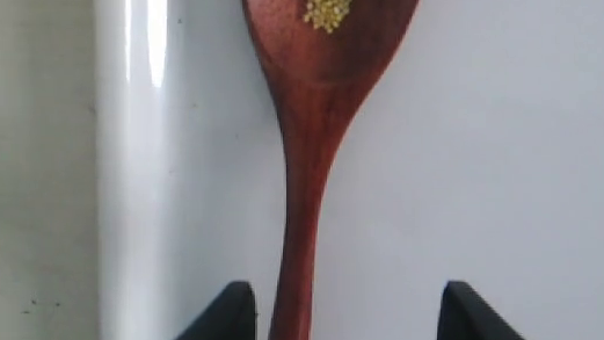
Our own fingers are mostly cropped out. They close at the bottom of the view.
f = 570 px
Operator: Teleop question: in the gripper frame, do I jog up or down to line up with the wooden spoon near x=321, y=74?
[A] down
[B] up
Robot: [B] up
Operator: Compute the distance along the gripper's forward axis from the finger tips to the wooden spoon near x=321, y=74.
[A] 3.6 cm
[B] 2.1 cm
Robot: [A] 3.6 cm
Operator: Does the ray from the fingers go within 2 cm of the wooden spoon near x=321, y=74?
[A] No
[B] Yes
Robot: [A] No
